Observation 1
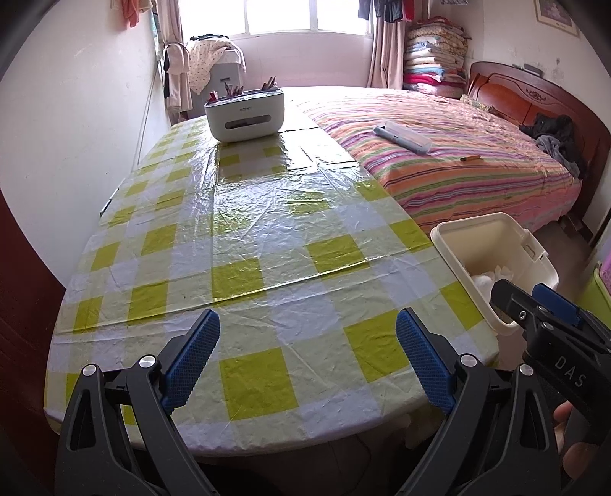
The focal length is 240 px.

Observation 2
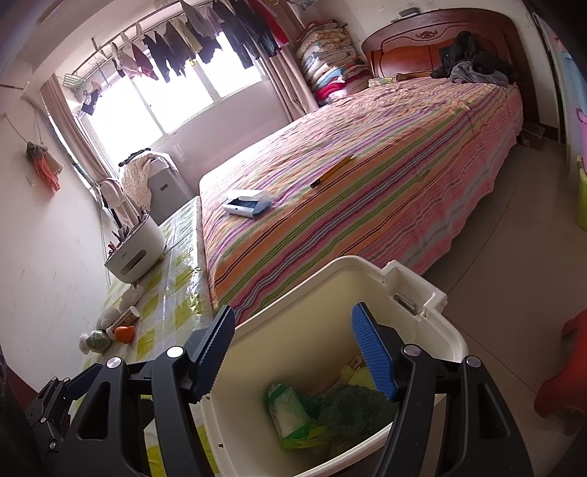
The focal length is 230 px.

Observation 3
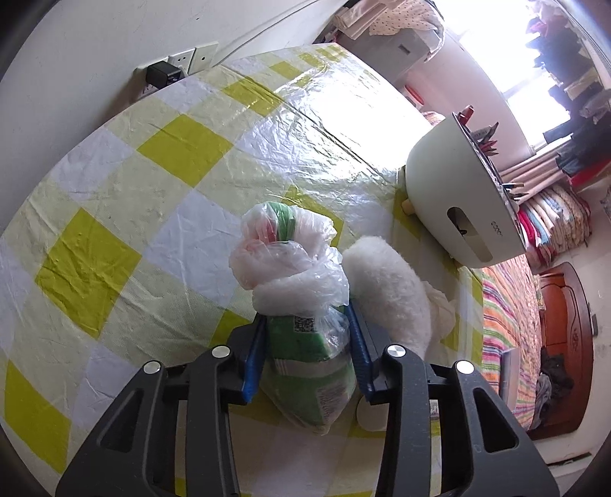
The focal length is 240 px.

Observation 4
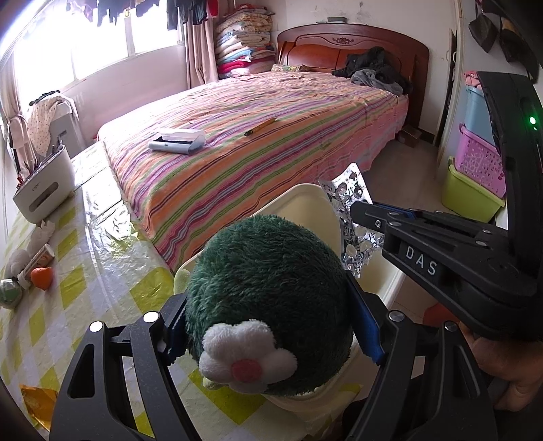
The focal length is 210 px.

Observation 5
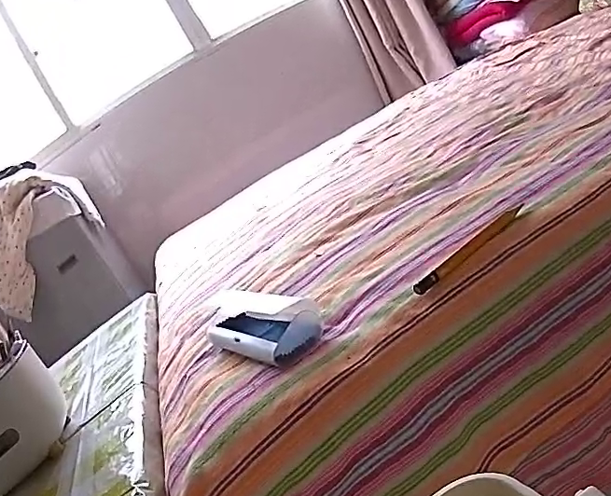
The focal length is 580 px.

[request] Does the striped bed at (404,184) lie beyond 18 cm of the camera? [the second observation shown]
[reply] yes
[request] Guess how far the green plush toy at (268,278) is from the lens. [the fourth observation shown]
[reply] 7.3 cm
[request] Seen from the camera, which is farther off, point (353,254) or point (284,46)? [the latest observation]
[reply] point (284,46)
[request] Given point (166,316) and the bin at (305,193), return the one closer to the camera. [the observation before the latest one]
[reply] point (166,316)
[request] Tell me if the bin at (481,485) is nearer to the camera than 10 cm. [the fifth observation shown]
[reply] no
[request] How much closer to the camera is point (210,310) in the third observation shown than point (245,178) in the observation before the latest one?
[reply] 29.1 cm
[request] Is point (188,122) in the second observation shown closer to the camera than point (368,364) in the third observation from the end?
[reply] no
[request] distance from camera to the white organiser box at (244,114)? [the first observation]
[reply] 47.7 cm
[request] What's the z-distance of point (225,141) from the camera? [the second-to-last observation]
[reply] 40.5 cm
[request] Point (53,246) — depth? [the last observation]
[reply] 218.2 cm
